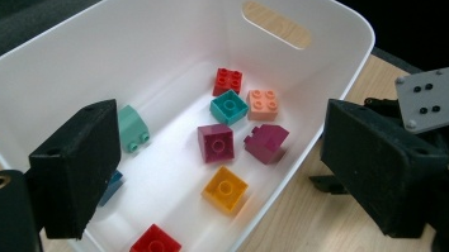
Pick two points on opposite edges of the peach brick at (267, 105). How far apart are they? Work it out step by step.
True size ≈ 3.4 cm
Endpoints: (249, 105), (278, 105)
Size in the image = 278 - 249 = 29 px
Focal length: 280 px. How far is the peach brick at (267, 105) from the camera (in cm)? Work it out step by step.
Distance = focal length * true size / size in the image = 280 * 3.4 / 29 = 32.8 cm
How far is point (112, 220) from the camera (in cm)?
25.6
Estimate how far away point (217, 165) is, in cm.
29.6
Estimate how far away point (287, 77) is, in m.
0.317
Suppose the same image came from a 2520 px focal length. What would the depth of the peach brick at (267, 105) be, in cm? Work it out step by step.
Distance = focal length * true size / size in the image = 2520 * 3.4 / 29 = 295.4 cm
